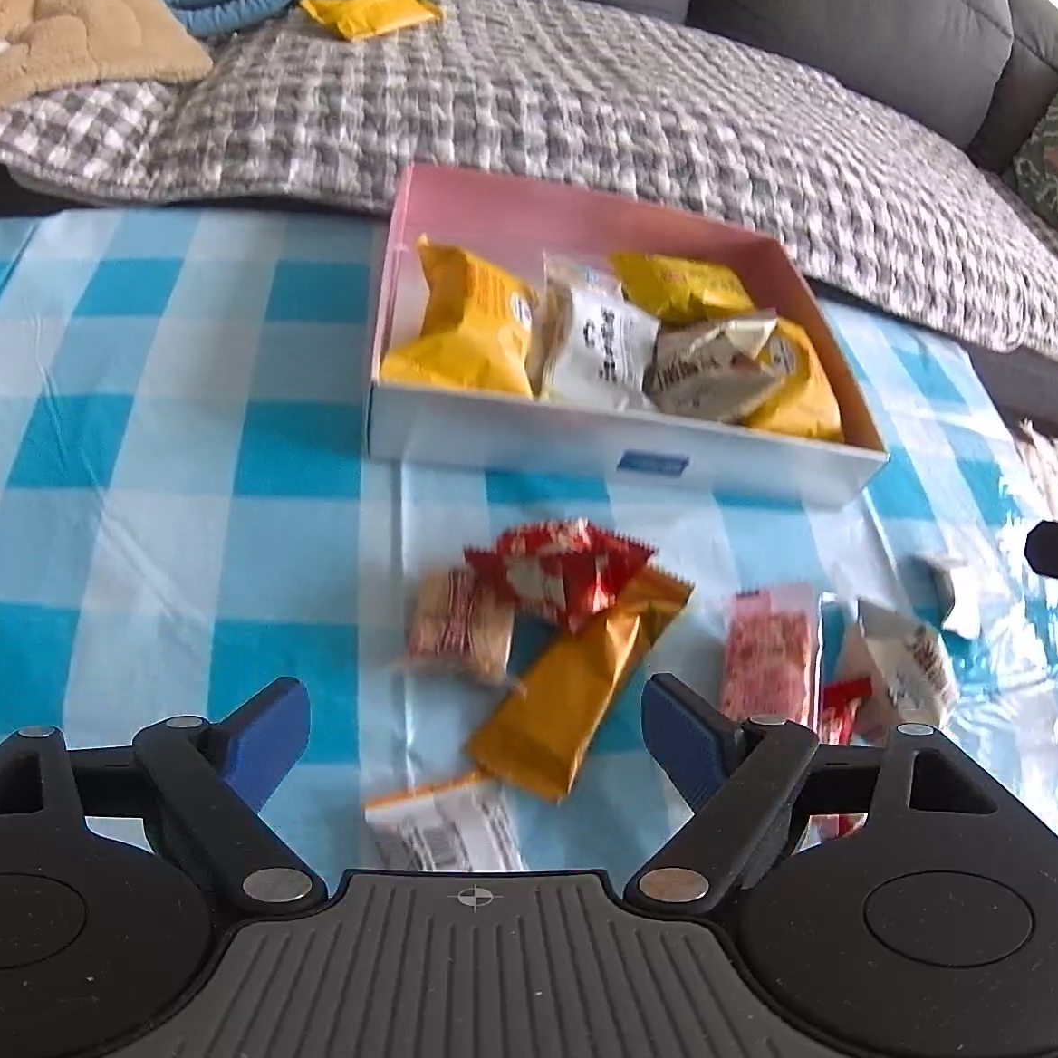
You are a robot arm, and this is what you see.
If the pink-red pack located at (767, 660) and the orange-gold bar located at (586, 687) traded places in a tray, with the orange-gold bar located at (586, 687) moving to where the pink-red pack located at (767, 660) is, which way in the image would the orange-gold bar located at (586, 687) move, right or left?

Right

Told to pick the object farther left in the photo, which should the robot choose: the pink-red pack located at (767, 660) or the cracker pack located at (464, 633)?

The cracker pack

